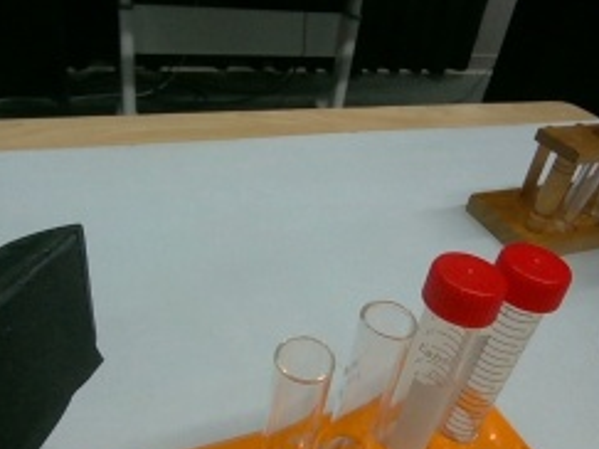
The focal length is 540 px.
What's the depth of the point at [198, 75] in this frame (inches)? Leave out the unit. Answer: 86.9
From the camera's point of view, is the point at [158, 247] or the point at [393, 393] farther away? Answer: point at [158, 247]
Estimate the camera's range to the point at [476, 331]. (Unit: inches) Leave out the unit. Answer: 5.6
